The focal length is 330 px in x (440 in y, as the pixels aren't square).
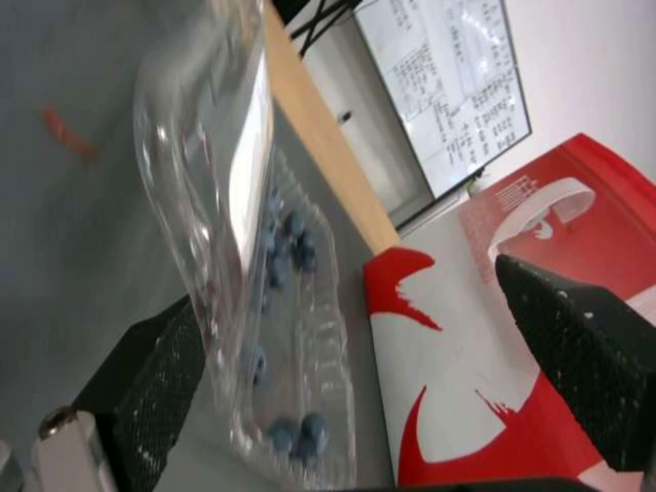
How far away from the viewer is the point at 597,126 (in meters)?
2.774

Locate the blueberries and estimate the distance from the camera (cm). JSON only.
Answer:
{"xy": [294, 224], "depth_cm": 30.0}

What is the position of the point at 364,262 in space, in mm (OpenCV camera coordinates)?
(54, 13, 483)

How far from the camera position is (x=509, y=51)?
249.1 cm

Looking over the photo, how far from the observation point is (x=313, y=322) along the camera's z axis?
0.924 ft

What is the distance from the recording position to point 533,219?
329mm

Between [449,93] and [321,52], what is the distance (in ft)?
3.446

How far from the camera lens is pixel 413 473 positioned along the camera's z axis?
31.2cm

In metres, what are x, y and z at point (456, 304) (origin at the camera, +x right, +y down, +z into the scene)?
(0.137, 0.043, 0.355)

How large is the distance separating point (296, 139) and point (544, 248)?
279mm

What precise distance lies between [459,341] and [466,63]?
2.627 metres

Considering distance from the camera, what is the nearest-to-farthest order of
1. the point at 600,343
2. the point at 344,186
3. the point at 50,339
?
the point at 600,343, the point at 50,339, the point at 344,186

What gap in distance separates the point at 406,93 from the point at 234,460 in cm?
276.5

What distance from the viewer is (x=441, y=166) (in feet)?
9.948

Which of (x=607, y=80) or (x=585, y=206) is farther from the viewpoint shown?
(x=607, y=80)

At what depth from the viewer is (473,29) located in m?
2.392

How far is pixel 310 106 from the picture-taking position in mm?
532

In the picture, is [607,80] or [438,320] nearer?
[438,320]
